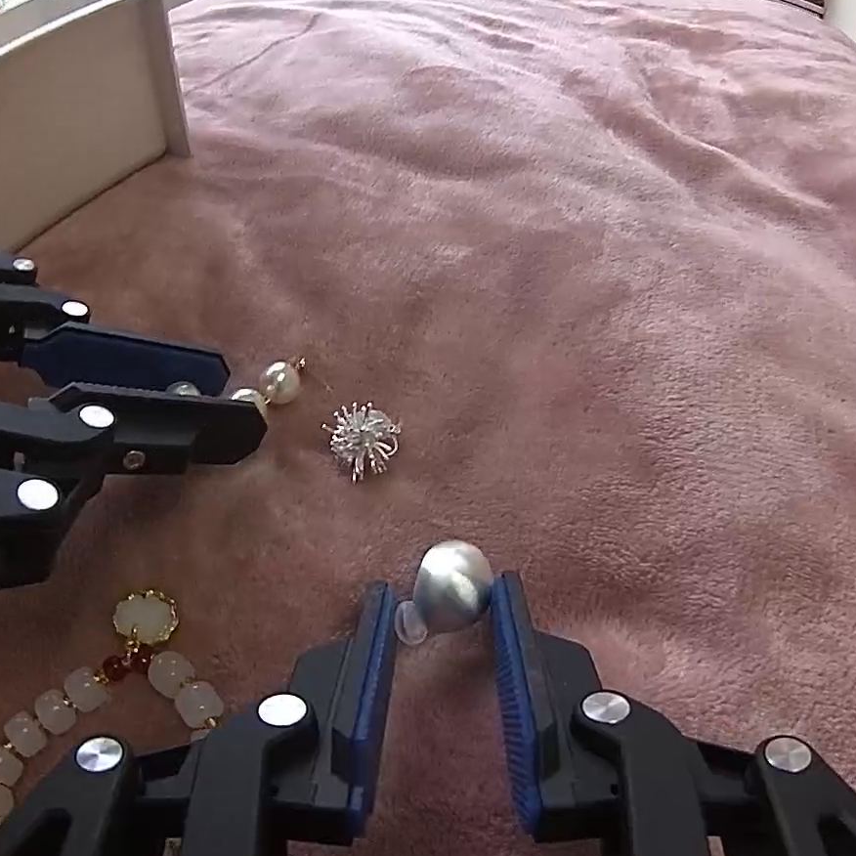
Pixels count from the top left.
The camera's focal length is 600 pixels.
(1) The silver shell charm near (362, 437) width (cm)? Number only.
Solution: 1.9
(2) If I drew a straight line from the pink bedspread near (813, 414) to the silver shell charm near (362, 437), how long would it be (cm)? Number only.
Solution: 12.8
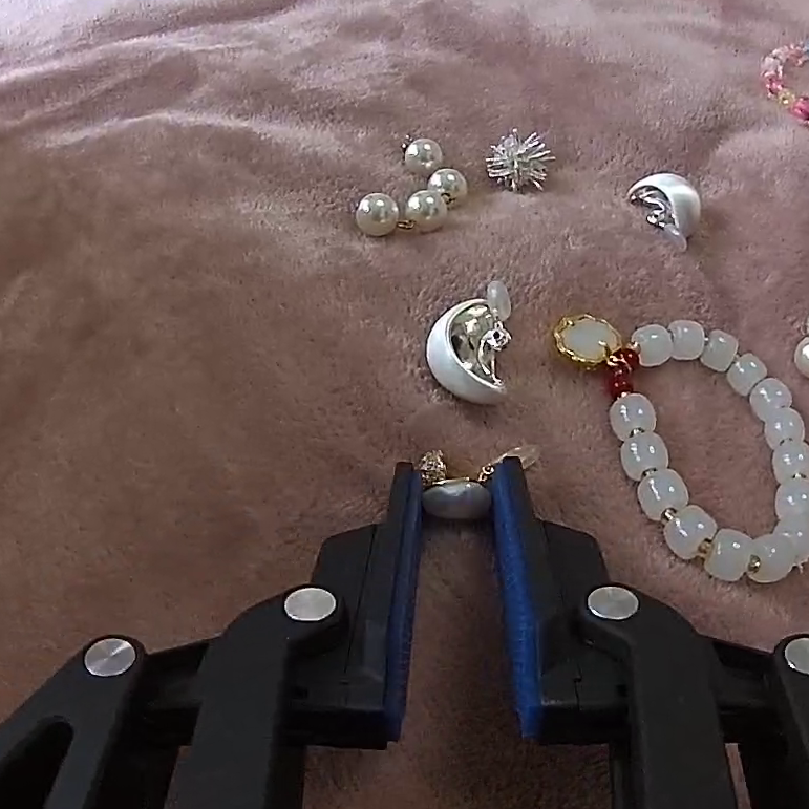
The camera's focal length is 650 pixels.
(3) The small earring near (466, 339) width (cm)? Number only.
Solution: 1.9
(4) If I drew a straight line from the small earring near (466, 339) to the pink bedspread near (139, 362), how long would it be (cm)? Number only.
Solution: 7.6
